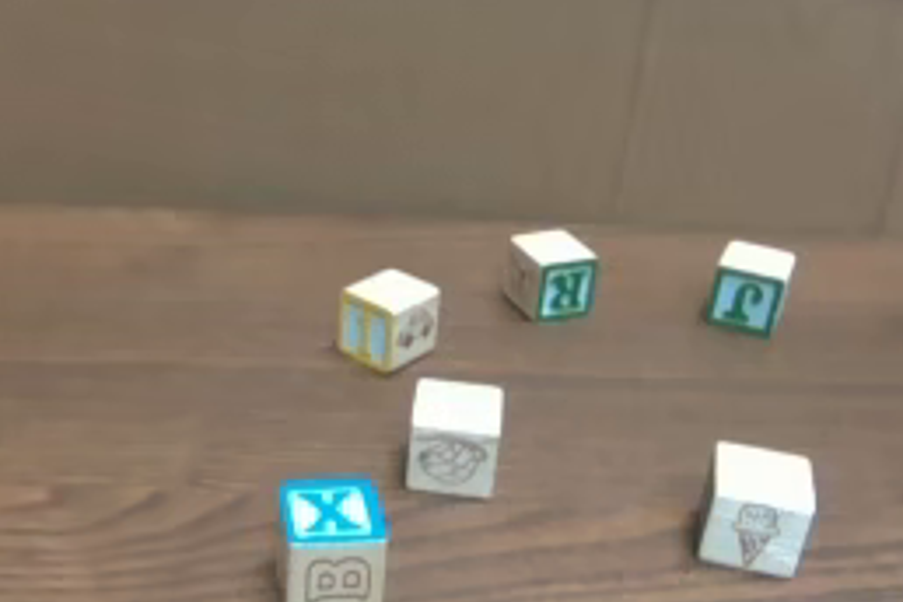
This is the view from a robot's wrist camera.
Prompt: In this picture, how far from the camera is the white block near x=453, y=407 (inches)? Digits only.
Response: 15.7

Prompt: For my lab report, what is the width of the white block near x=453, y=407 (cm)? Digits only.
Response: 3.0

